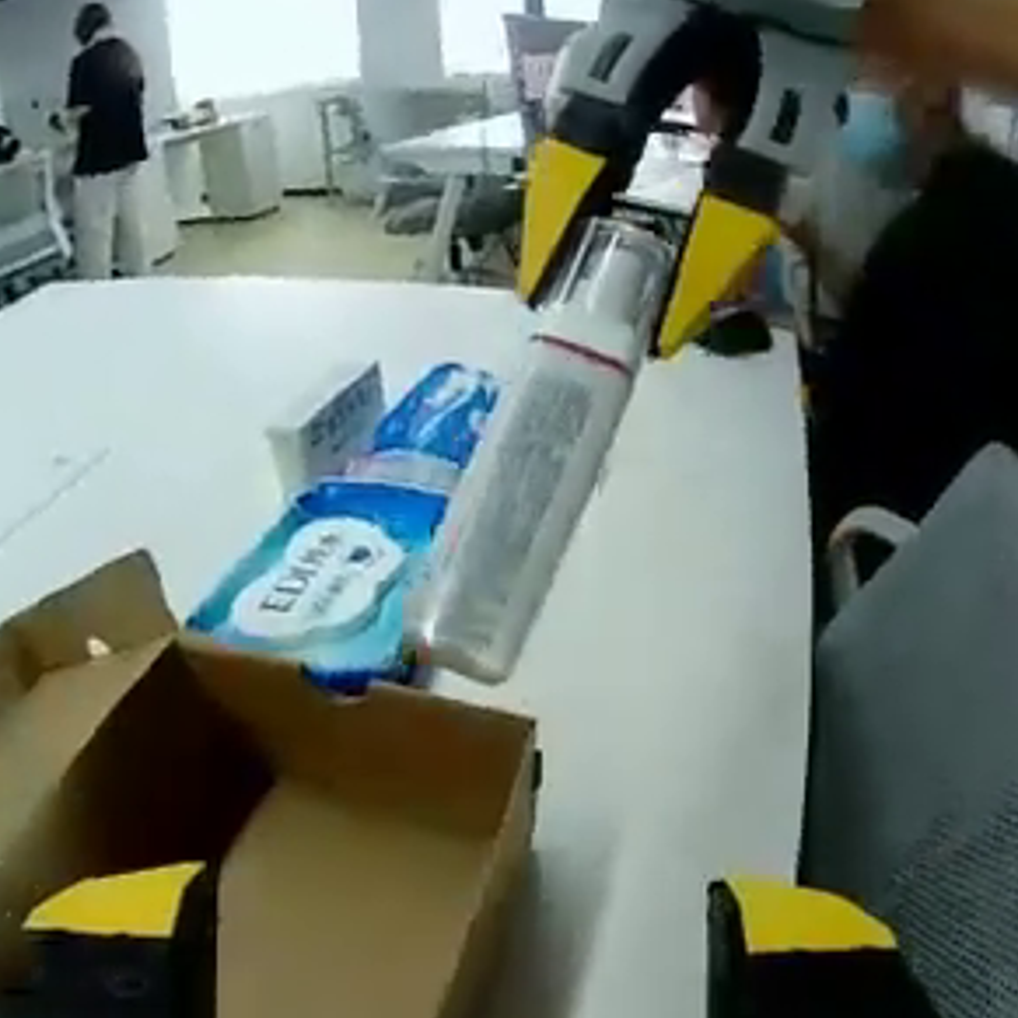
Q1. will need to grip the bottle, how wide is it
In cm, please. Roughly is fine.
A1. 3

Q2. Depth estimate for the small white carton, please. In cm, please. Roughly is fine.
A2. 51

Q3. Measure how far the bottle at x=519, y=488 and the brown shoe box at x=190, y=841 are from each other. In cm, please. Roughly is fine.
A3. 24

